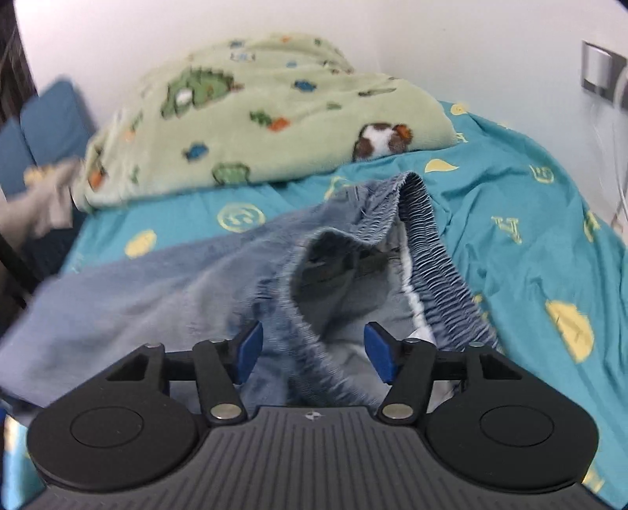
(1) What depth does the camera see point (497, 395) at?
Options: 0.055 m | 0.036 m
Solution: 0.055 m
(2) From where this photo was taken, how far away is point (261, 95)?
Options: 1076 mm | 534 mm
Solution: 534 mm
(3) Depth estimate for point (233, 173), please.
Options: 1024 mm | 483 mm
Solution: 483 mm
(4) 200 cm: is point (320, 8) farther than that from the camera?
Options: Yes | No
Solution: No
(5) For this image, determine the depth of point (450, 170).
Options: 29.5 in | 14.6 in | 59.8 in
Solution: 14.6 in
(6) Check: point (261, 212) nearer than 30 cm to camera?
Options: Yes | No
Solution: No
